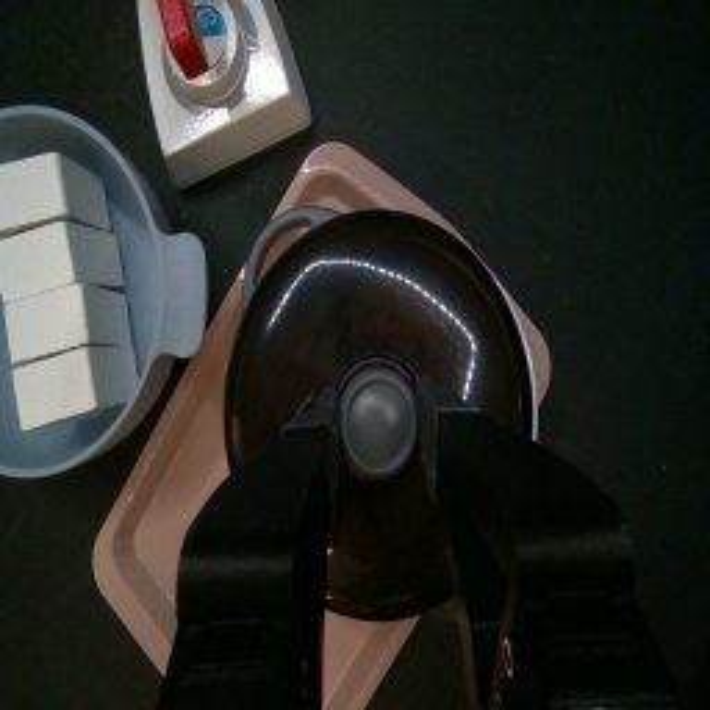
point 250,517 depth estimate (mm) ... 79
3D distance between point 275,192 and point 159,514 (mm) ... 154
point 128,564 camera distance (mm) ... 245
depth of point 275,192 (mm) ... 248
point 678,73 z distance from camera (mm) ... 234
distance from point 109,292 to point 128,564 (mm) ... 115
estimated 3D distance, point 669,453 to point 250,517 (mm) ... 242
